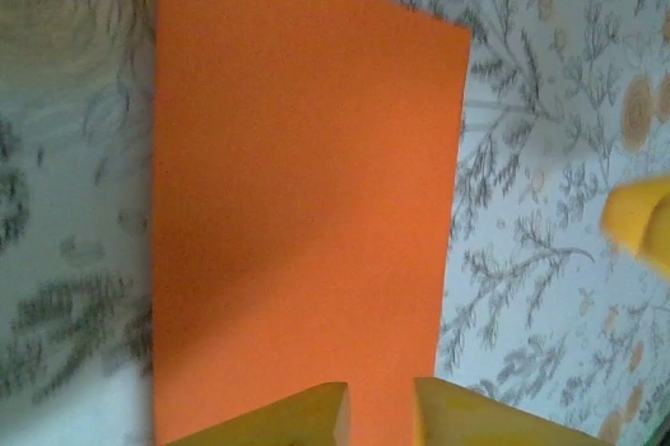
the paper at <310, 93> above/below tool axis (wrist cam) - 2 in up
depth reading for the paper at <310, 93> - 5 in
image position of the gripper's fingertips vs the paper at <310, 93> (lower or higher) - lower
